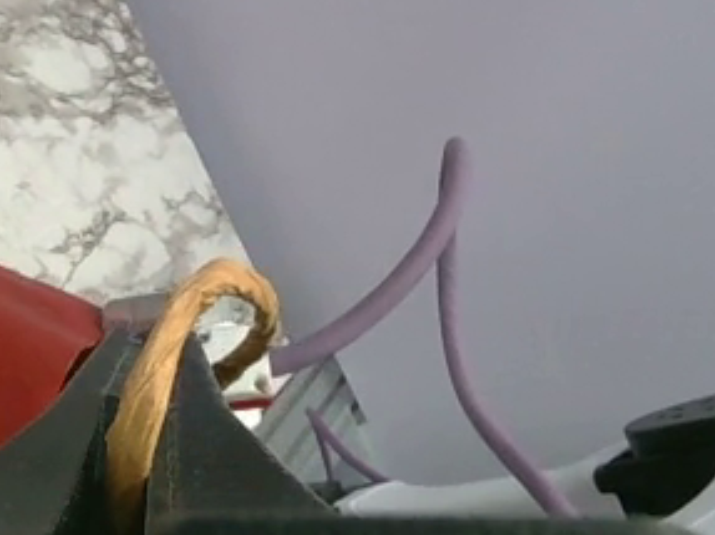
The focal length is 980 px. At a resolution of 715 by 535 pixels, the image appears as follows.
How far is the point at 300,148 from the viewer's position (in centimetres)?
89.9

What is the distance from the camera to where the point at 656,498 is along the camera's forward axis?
1.514 feet

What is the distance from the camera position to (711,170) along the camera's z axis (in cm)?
81.3

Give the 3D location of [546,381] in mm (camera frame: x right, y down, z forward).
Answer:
(163, 101, 909)

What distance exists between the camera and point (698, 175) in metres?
0.817

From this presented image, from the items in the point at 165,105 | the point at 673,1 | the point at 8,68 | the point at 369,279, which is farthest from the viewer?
the point at 369,279

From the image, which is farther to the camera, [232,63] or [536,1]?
[232,63]

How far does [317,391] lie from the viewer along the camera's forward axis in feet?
3.040

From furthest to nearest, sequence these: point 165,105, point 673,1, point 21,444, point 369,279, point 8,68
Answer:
1. point 369,279
2. point 165,105
3. point 673,1
4. point 8,68
5. point 21,444

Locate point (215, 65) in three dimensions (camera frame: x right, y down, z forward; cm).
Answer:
(-13.2, -18.8, 89.5)

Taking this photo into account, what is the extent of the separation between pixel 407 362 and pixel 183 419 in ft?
2.787

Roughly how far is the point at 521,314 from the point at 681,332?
0.417ft

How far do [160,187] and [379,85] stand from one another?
212mm

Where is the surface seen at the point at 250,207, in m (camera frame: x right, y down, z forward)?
(-0.104, -0.057, 0.932)

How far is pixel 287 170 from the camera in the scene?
2.985 ft

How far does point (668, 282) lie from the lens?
2.791 ft

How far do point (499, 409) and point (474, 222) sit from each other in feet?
0.583

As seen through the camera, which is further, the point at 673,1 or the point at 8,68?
the point at 673,1

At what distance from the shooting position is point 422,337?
36.75 inches

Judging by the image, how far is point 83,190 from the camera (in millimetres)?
710

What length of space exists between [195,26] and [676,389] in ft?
1.719

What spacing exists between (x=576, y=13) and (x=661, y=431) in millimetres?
444

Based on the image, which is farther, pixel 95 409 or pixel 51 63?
pixel 51 63
